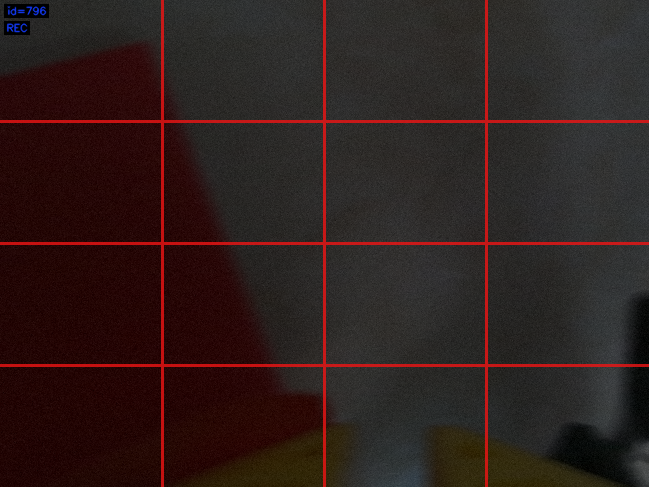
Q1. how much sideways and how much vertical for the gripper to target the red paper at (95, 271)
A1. 4.1 cm left, then 4.0 cm up

